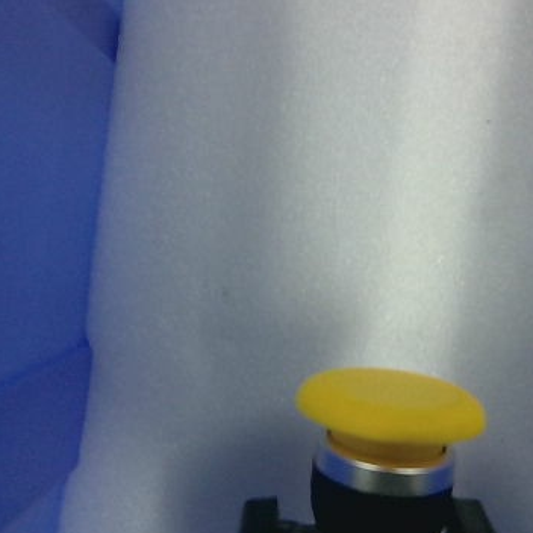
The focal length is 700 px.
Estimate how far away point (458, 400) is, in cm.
16.1
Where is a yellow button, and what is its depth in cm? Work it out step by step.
Position in the image: (392, 417)
Edges: (299, 407), (483, 424)
Size in the image = sqrt((483 - 299)^2 + (424 - 407)^2) = 185 px
Real size: about 4.1 cm
Distance from the camera = focal length * real size / size in the image = 700 * 4.1 / 185 = 15.5 cm
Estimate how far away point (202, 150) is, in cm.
18.1
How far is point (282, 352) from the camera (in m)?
0.18
